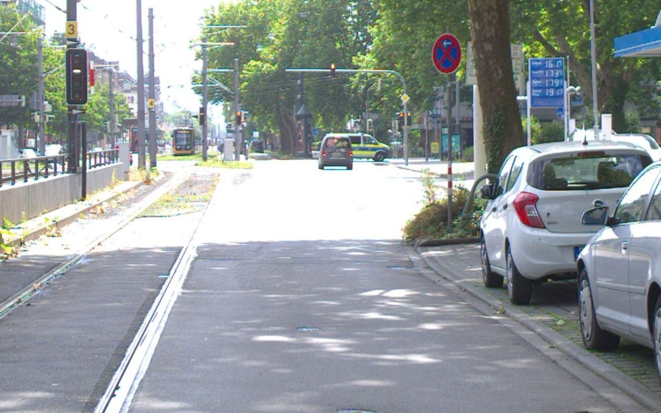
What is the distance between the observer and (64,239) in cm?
3071

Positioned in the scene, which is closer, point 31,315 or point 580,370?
point 580,370

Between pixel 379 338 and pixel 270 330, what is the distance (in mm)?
954

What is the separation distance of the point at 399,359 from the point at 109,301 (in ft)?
18.6

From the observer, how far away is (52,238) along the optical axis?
30.8 meters

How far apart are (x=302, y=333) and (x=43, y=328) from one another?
215cm

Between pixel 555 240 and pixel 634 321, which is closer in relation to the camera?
pixel 634 321

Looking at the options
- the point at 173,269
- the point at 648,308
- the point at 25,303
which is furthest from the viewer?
the point at 173,269

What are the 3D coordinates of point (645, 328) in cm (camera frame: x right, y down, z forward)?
(202, 78, 1309)

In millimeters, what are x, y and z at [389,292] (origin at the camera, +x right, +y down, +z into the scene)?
(591, 861, 20380)

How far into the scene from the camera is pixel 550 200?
1852 centimetres

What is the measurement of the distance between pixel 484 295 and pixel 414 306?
1.72 metres

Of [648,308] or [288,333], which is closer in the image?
[648,308]

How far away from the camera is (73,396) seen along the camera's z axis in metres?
12.0

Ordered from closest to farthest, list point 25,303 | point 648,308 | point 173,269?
point 648,308
point 25,303
point 173,269

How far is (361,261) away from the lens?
26.0 metres

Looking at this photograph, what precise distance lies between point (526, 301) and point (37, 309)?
4559 mm

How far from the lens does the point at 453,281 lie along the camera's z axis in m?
22.2

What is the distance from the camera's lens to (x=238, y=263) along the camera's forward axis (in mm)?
25435

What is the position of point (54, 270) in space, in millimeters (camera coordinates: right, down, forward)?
(-3281, 753, 23962)

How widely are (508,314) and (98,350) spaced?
15.2 feet

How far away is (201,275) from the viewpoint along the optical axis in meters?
23.0

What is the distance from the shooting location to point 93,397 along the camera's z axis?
39.4 ft
